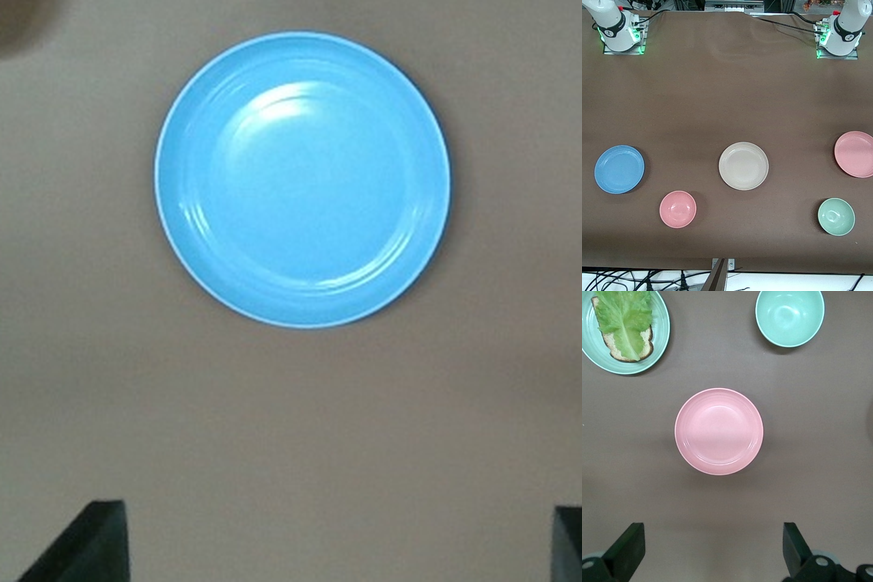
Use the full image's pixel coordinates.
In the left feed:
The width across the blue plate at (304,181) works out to 20.2 cm.
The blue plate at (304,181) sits 50.1 cm from the camera.
